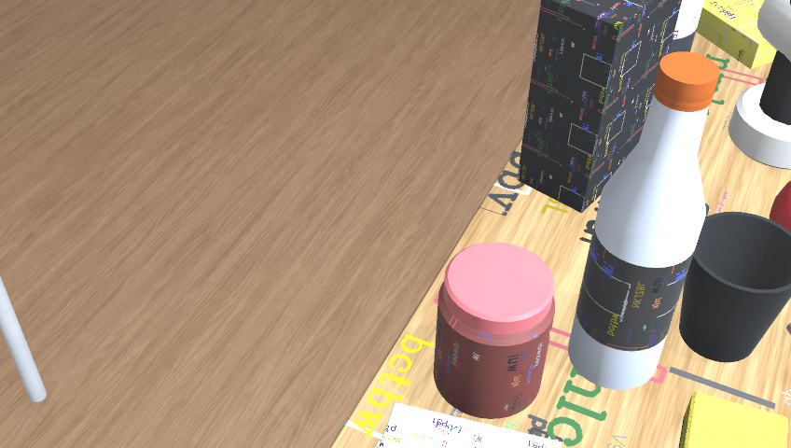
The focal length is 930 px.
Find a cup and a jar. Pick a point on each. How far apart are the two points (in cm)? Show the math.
Cup: pixel (724, 305), depth ≈ 58.8 cm
Jar: pixel (492, 329), depth ≈ 53.5 cm
Difference across the image ≈ 15.2 cm
Depth difference = 58.8 − 53.5 = 5.3 cm
Distance = √(difference across the image² + depth difference²) = √(15.2² + 5.3²) = 16.1 cm
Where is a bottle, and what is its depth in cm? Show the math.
Location: (645, 233)
Edges: (598, 204), (698, 235)
Size in pixels = √((698 − 598)² + (235 − 204)²) = 105 px
Actual size ≈ 5.8 cm
Distance from the camera = focal length × actual size ÷ size in pixels = 930 × 5.8 ÷ 105 = 51.4 cm
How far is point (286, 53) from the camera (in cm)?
235.2
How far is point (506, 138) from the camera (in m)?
2.109
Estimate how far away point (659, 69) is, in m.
0.479
